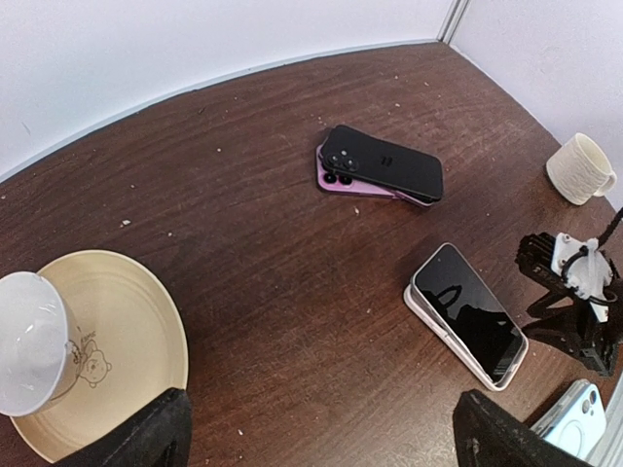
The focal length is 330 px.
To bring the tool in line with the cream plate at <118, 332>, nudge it left.
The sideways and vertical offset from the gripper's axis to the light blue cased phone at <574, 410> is 27 cm right and 17 cm down.
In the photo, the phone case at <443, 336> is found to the right of the gripper.
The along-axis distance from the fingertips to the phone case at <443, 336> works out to 17 cm.
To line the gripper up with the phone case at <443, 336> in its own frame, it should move 12 cm right and 12 cm down.
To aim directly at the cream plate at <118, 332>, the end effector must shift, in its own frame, down.
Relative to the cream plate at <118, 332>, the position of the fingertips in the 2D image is lower.
